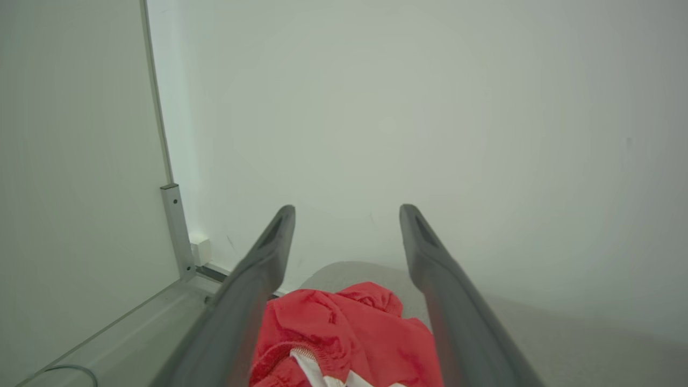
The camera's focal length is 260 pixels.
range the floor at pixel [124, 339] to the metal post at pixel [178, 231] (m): 0.316
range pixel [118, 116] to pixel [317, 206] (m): 0.494
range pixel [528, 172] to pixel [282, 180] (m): 0.518
